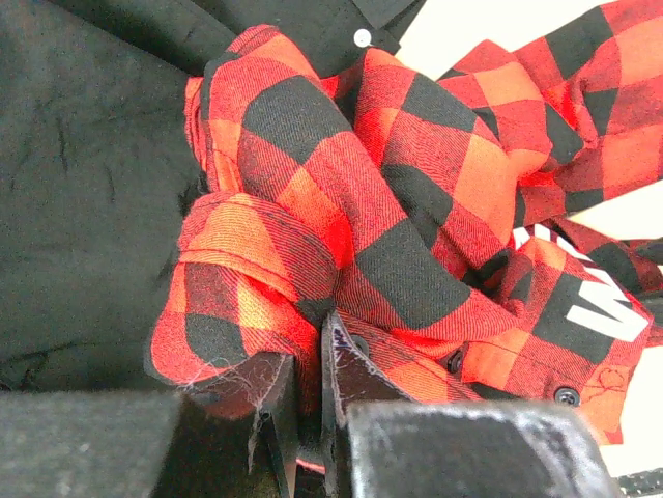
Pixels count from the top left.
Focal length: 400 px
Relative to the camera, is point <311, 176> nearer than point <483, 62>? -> yes
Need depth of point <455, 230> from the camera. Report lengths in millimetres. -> approx. 193 millimeters
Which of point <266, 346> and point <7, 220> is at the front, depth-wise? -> point <266, 346>
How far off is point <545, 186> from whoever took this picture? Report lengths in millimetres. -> approx. 291 millimeters
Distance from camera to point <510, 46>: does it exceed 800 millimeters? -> no
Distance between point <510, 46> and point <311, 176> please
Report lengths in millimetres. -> approx. 253 millimeters
